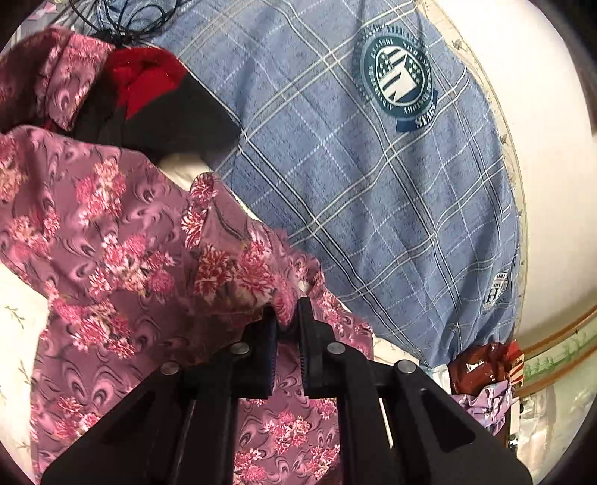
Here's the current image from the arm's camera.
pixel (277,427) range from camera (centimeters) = 20
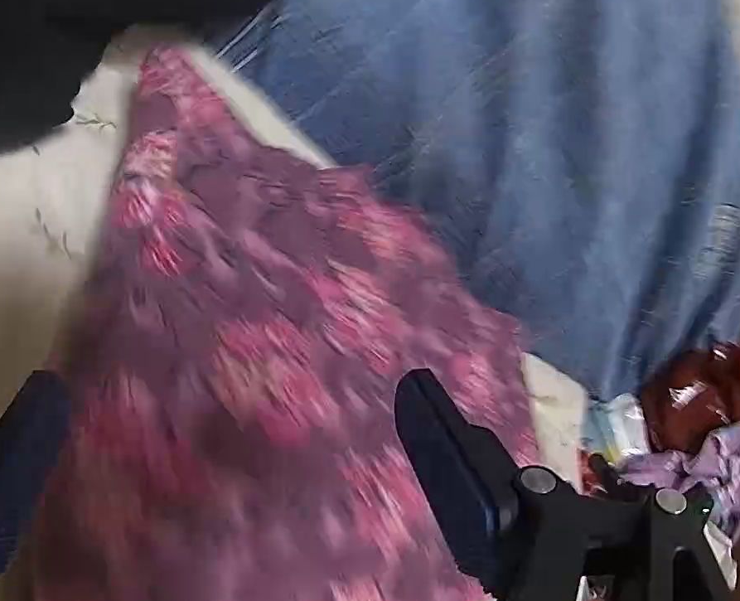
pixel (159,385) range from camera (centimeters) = 17
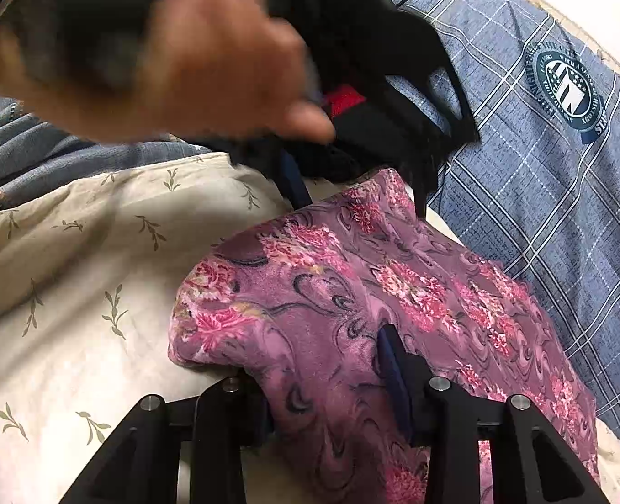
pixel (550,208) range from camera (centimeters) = 23
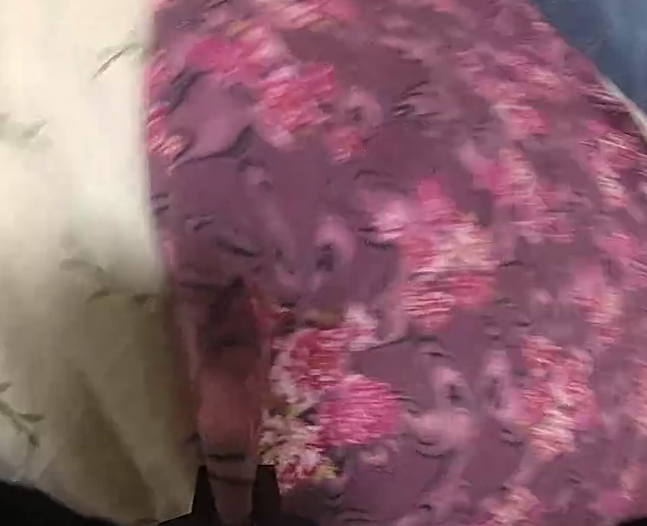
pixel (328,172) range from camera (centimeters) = 15
